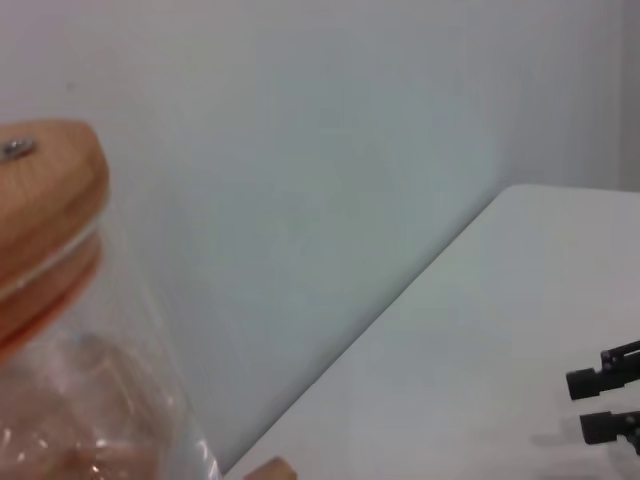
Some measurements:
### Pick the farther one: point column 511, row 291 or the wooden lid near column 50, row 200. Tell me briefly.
Point column 511, row 291 lies farther out.

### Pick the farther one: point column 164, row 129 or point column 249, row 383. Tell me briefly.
Point column 249, row 383 lies farther out.

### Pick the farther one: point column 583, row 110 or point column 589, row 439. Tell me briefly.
Point column 583, row 110 lies farther out.

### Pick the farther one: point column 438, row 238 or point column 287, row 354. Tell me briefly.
Point column 438, row 238 lies farther out.

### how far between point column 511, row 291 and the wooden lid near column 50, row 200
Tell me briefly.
Around 52.0cm, point to point.

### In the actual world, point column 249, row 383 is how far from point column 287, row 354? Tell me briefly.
It's about 4.6cm.

